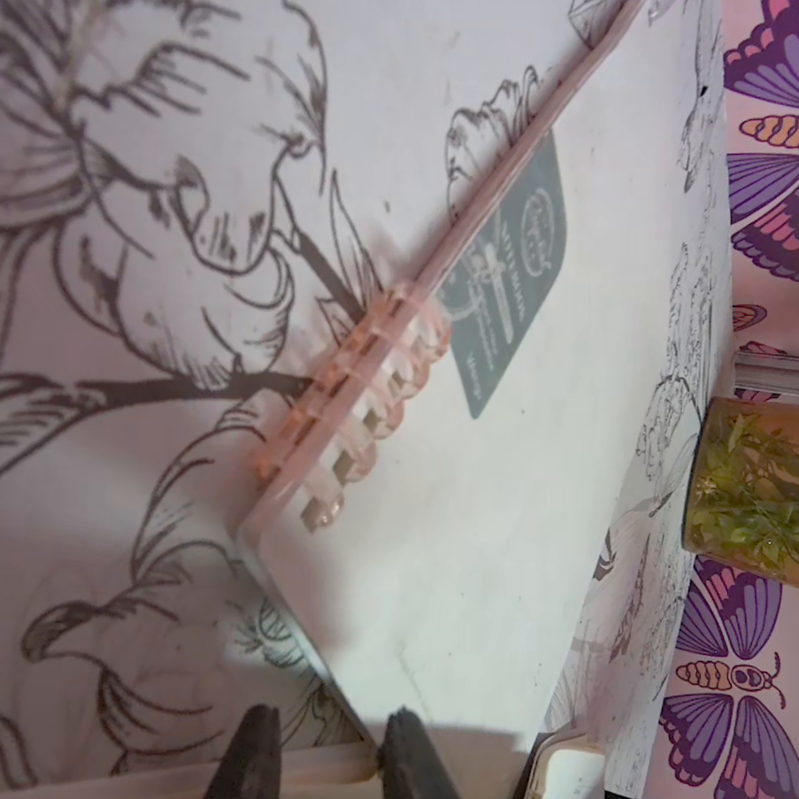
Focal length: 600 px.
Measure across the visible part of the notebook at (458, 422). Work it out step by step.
Actual size ≈ 16.7 cm
Edges: (356, 720), (581, 63)
Apparent size = √((581 - 356)² + (720 - 63)²) = 694 px
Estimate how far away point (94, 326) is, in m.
0.069
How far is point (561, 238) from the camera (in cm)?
16.1
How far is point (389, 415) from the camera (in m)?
0.107
